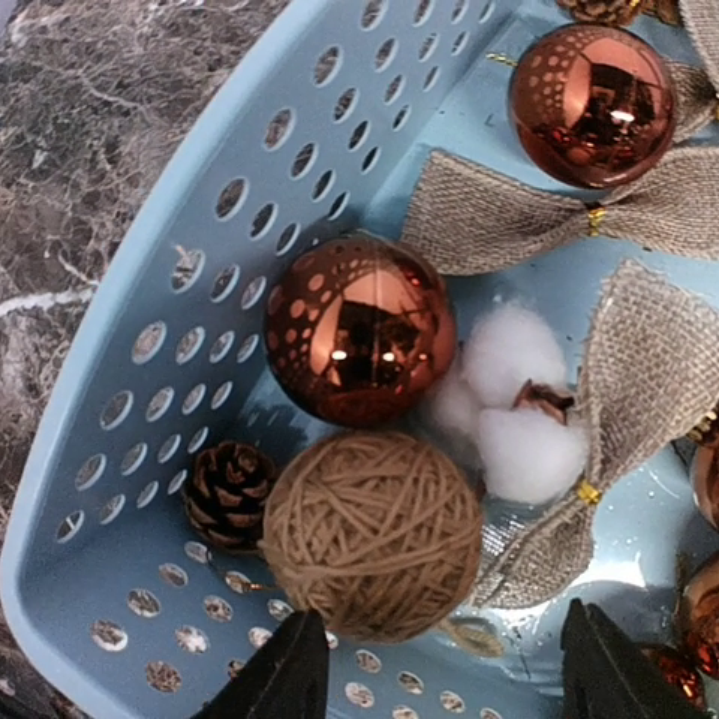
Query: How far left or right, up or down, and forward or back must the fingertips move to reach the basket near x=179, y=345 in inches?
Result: I can touch the basket with my fingertips by moving 2.3 inches to the left, 1.9 inches up and 1.3 inches forward.
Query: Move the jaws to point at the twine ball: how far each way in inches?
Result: The alignment correction needed for the twine ball in the gripper's frame is 0.6 inches to the left and 0.5 inches up.
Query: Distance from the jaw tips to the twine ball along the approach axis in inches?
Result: The gripper's remaining advance to be level with the twine ball is 0.7 inches.
